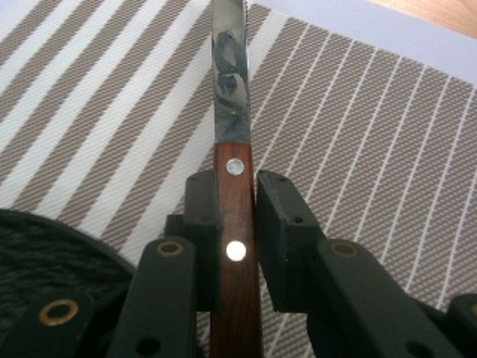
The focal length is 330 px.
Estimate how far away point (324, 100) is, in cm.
16.7
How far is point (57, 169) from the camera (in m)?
0.158
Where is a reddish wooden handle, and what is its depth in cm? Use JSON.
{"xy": [234, 324], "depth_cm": 8.1}
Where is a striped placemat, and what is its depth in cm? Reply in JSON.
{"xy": [60, 130], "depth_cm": 16.5}
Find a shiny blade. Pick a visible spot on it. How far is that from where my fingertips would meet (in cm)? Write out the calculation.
Where the fingertips would meet: pixel (230, 197), depth ≈ 11.2 cm
Shiny blade: pixel (230, 70), depth ≈ 12.1 cm
Ahead = object depth - fingertip depth = 12.1 - 11.2 = 0.9 cm
Right of the fingertips ≈ 0.1 cm
Down from the fingertips ≈ -4.7 cm
Distance = √(ahead² + right² + down²) = √(0.9² + 0.1² + (-4.7)²) = 4.8 cm
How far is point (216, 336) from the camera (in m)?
0.080
